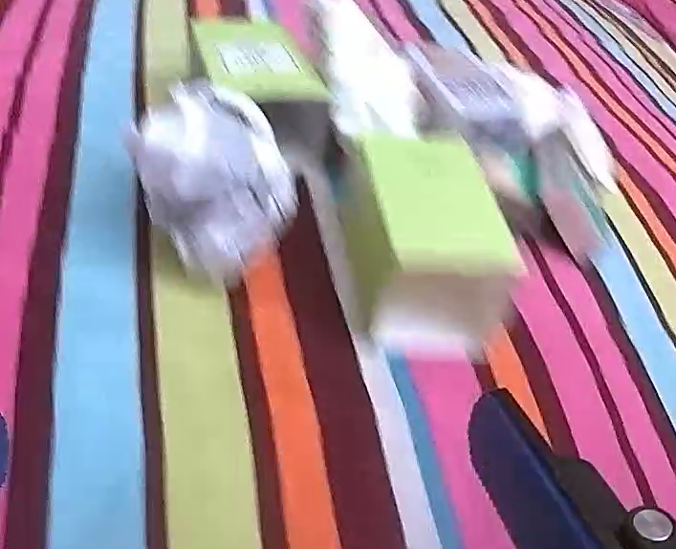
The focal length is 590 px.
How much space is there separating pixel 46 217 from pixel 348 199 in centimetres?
14.0

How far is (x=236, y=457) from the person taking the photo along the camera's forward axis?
0.639 ft

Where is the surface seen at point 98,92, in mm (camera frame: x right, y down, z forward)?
(-138, -108, 314)

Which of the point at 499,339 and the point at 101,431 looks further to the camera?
the point at 499,339

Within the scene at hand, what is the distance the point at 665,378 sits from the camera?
272 mm

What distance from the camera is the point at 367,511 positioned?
0.19m

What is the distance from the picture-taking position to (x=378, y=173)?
0.24 m

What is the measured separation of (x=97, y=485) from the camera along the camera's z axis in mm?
174

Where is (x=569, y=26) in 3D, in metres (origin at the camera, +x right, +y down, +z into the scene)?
(0.279, -0.279, 0.604)

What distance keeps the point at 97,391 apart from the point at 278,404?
0.07m

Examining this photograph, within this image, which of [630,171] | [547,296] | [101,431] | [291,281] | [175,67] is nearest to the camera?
[101,431]

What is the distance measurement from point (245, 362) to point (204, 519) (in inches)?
2.55

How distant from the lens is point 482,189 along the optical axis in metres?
0.25

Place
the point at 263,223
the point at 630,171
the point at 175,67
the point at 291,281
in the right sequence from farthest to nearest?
the point at 630,171
the point at 175,67
the point at 291,281
the point at 263,223

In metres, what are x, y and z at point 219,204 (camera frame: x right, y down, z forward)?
(-0.044, -0.026, 0.213)

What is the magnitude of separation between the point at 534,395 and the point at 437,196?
3.78 inches

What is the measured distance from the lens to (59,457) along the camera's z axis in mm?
175

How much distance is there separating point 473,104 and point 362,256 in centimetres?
10.9

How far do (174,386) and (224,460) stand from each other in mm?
34

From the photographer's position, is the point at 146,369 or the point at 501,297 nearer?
the point at 146,369

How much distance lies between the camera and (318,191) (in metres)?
0.30

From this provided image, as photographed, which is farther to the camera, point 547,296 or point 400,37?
point 400,37

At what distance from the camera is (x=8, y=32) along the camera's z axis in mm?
338
